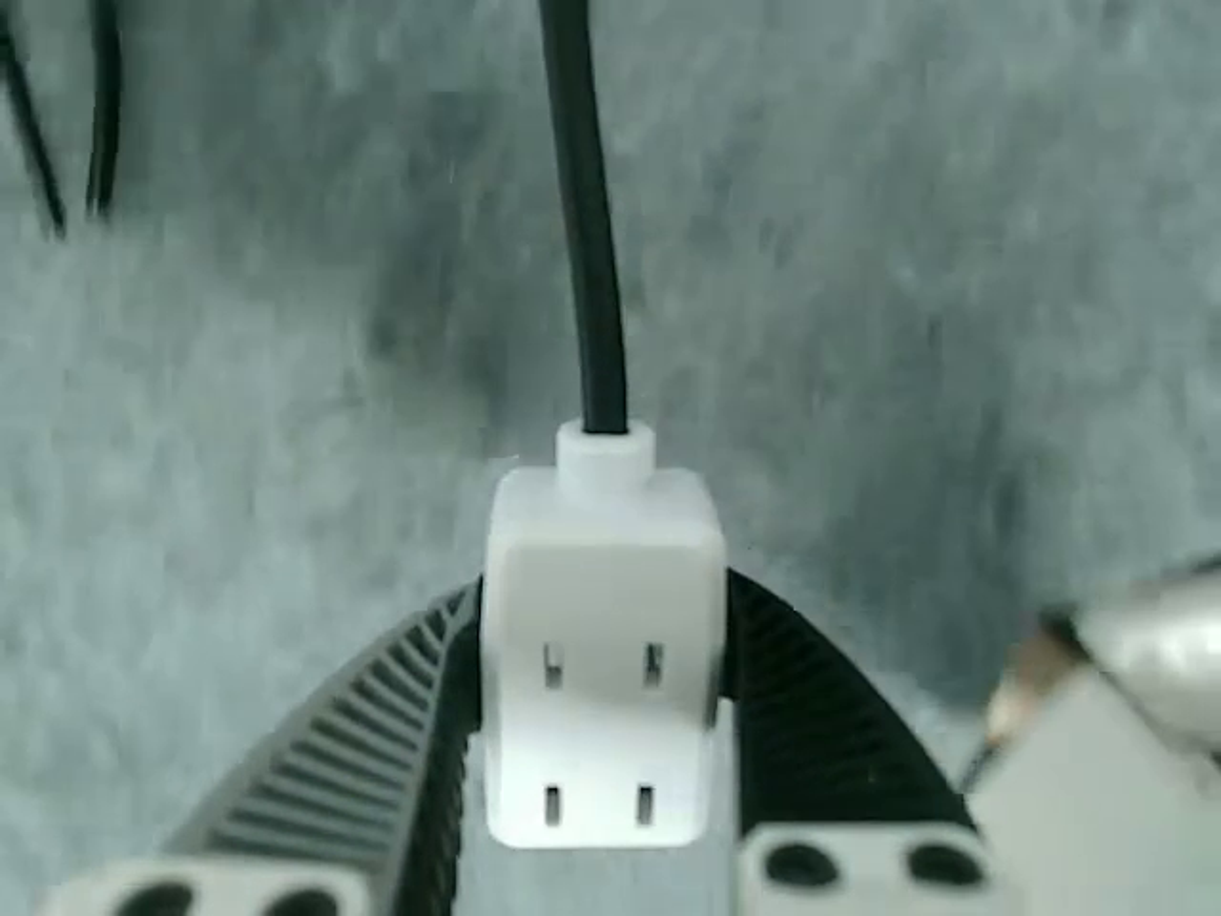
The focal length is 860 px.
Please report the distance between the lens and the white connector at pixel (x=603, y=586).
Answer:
approx. 0.105m
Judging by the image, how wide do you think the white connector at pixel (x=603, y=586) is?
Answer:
approx. 0.030m
